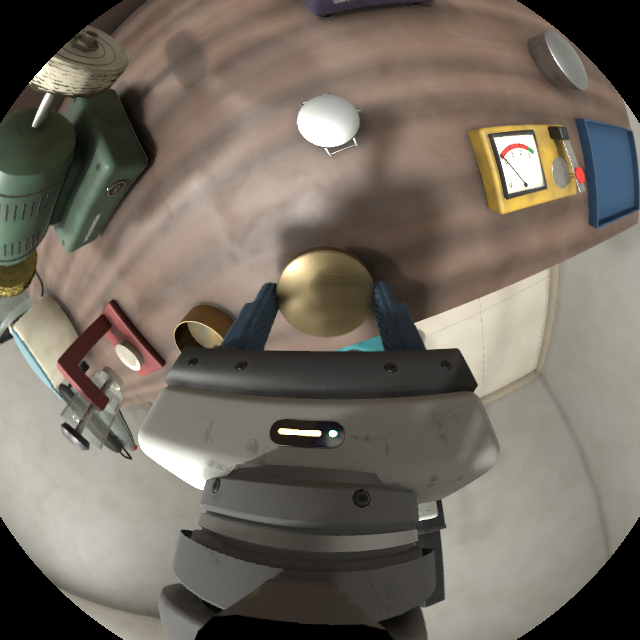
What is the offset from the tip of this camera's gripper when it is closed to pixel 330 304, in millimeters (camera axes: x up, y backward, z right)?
(-8, 7, 3)

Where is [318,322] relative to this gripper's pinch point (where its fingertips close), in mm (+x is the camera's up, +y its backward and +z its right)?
(-21, -2, -5)

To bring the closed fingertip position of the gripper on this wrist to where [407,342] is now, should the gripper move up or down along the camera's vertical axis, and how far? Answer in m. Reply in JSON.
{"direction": "down", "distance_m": 0.030}

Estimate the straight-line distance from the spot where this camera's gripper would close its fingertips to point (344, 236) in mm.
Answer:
48

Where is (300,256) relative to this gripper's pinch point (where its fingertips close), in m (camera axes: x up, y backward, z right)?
(0.021, 0.025, -0.016)

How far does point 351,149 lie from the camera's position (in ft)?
0.418

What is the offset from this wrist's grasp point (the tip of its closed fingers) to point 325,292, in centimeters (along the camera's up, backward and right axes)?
(-0.1, 1.2, 0.0)

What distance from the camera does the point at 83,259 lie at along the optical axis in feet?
0.580

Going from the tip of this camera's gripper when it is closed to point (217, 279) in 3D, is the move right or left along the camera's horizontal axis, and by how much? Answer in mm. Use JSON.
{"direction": "left", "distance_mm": 99}

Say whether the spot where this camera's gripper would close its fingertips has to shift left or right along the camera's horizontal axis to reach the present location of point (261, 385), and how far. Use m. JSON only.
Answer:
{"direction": "left", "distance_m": 0.022}

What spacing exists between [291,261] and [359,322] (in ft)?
0.214

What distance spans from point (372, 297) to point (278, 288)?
0.211 feet

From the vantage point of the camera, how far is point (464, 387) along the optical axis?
2.37 inches

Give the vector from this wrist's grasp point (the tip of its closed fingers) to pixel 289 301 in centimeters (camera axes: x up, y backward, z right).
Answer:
(-0.6, 0.6, -2.5)

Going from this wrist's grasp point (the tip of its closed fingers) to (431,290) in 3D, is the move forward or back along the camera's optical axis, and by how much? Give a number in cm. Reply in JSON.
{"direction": "forward", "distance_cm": 2.5}

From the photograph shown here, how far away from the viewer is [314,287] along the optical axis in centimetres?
14.9

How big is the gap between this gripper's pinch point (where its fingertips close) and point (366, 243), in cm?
5.3

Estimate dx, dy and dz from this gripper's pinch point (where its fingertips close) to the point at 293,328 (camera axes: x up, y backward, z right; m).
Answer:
(-0.028, -0.058, -0.030)

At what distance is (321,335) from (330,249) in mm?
66

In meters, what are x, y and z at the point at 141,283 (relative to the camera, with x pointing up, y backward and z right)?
(0.041, -0.197, -0.201)
